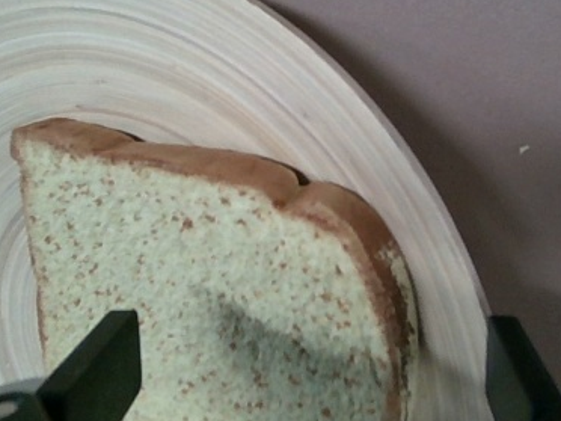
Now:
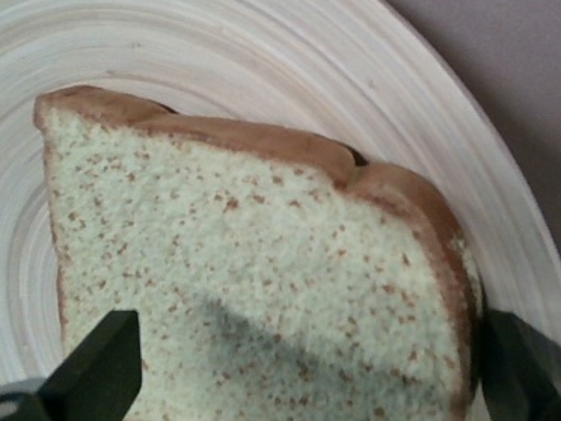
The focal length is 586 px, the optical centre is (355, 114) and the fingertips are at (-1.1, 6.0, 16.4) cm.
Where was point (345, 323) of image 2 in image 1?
[291, 330]
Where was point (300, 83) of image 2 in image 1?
[245, 114]
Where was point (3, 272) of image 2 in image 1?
out of view
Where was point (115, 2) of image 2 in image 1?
[80, 43]
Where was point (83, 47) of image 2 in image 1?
[53, 84]
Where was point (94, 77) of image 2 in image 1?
[65, 111]
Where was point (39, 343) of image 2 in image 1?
[21, 361]
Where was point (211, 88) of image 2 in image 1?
[169, 119]
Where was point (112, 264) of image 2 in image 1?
[85, 283]
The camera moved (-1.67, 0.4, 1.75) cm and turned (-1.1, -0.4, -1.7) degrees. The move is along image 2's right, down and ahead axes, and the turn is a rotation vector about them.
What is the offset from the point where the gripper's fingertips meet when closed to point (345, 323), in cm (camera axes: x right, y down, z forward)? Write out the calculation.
Match in image 1: (291, 330)
Lens distortion: small
With the camera's turn undone = (291, 330) rotated by (1.1, 0.4, 1.7) degrees = (289, 315)
Disparity in x = 289 - 345 = -56 px
Pixels from centre = 289 - 355 = -66 px
Depth = (focal length · move right - pixels from centre · move ahead) / disparity = (586 · (-1.67) - (-66) · 1.75) / (-56) = (-978.62 - (-115.5)) / (-56) = -863.12 / (-56) = 15.4 cm
Right of the camera = (x - centre x) · depth / focal length = (345 - 355) · 15.4 / 586 = -0.3 cm
Down from the camera = (y - centre y) · depth / focal length = (323 - 114) · 15.4 / 586 = 5.5 cm
Offset = (right, down, depth) - fingertips = (-0.3, 5.5, 15.4) - (-1.1, 6.0, 16.4) = (0.8, -0.5, -1.0) cm
Between the fingers? yes
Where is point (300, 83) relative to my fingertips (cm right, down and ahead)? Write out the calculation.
Match in image 1: (245, 114)
Lens distortion: small
With the camera's turn undone = (245, 114) rotated by (1.1, 0.4, 1.7) degrees = (249, 100)
Disparity in x = 249 - 300 = -51 px
Pixels from centre = 249 - 355 = -106 px
Depth = (focal length · move right - pixels from centre · move ahead) / disparity = (586 · (-1.67) - (-106) · 1.75) / (-51) = (-978.62 - (-185.5)) / (-51) = -793.12 / (-51) = 15.6 cm
Right of the camera = (x - centre x) · depth / focal length = (300 - 355) · 15.6 / 586 = -1.5 cm
Down from the camera = (y - centre y) · depth / focal length = (83 - 114) · 15.6 / 586 = -0.8 cm
Offset = (right, down, depth) - fingertips = (-1.5, -0.8, 15.6) - (-1.1, 6.0, 16.4) = (-0.4, -6.8, -0.8) cm
Between the fingers? no
